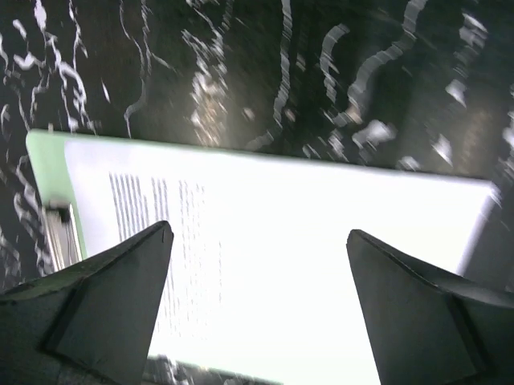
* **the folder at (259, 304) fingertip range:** 13.5 cm
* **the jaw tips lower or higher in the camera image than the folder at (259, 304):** higher
